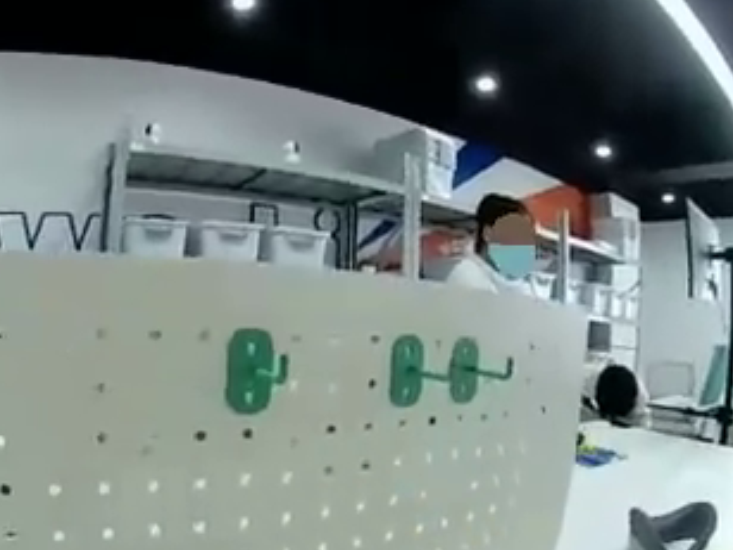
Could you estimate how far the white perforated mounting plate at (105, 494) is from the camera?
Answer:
0.205 metres.
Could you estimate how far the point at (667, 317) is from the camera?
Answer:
4.588 metres.
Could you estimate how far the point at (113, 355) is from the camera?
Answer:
0.214 metres.
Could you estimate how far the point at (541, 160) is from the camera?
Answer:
4.575 metres.
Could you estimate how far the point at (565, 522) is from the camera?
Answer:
0.810 metres.
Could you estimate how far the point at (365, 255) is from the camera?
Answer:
3.204 metres.
